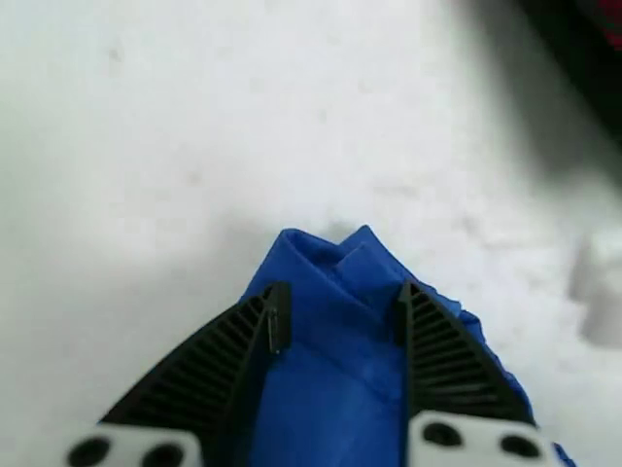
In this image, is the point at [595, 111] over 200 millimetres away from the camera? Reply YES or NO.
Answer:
NO
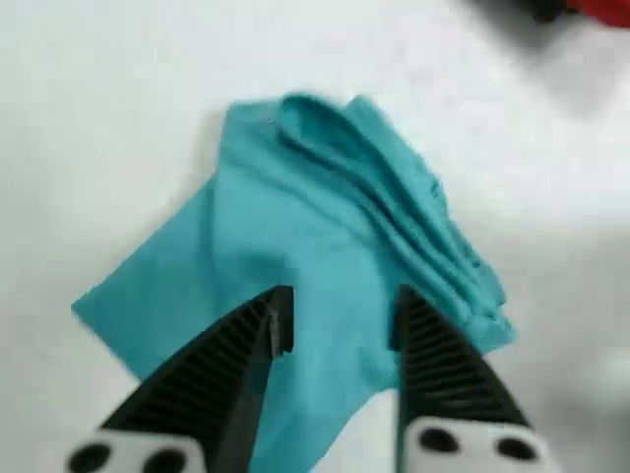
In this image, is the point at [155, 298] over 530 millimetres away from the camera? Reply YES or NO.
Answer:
NO
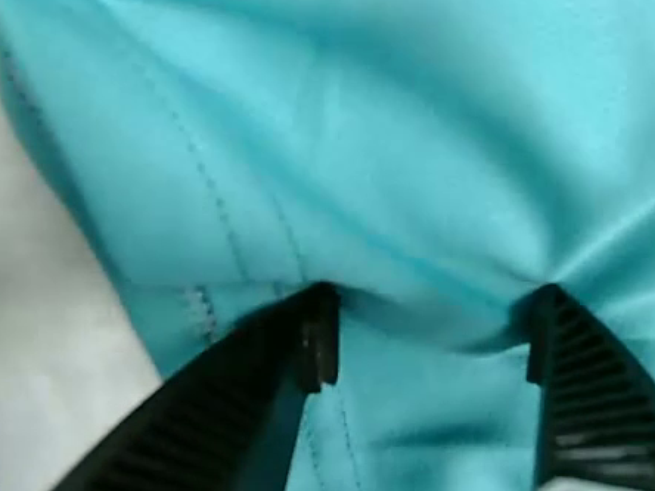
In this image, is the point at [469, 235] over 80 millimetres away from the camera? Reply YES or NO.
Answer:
YES
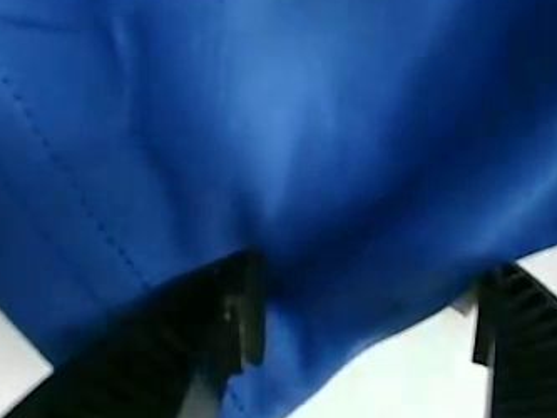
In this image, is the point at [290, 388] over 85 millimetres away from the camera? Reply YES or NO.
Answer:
YES
